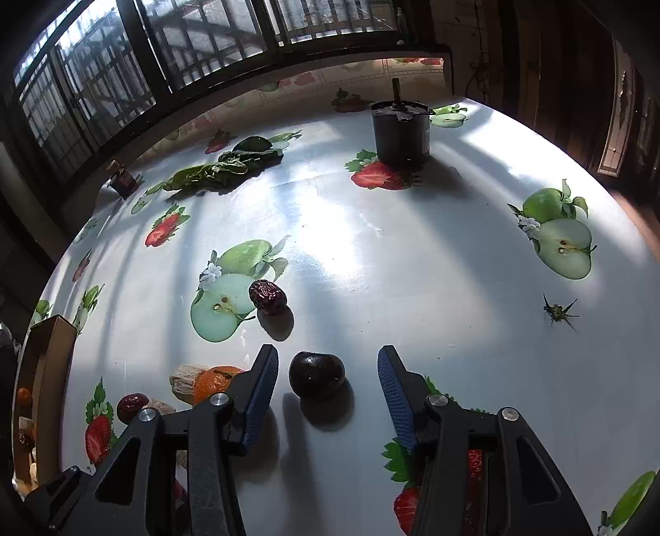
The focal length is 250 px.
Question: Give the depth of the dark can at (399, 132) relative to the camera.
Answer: 19.4cm.

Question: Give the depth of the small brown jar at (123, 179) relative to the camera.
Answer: 42.6cm.

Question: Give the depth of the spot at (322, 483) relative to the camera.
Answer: 9.4cm.

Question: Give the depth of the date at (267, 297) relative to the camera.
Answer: 14.5cm.

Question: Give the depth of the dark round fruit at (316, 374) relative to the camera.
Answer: 11.0cm.

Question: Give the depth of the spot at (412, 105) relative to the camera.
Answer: 20.3cm.

